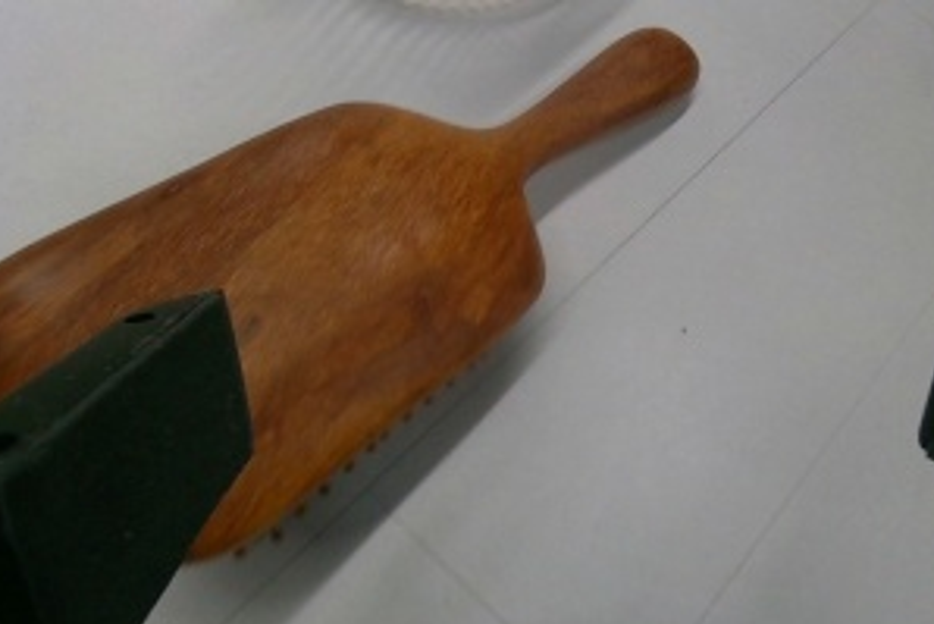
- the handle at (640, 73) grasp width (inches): 0.9
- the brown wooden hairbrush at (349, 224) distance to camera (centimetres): 16.2
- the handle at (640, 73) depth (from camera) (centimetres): 23.0
